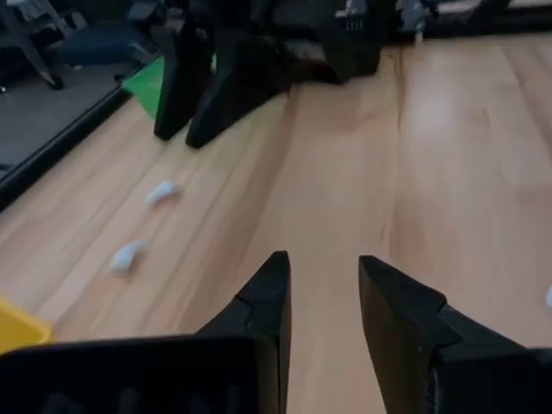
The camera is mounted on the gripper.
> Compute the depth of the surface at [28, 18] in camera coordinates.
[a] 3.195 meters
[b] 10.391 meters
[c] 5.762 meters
a
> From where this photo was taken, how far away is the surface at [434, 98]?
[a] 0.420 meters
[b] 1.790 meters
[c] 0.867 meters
a
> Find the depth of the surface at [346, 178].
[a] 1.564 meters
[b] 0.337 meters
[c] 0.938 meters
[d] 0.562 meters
b
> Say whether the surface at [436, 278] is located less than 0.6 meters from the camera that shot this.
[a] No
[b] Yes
b
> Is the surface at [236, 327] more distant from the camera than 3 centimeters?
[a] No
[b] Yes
b
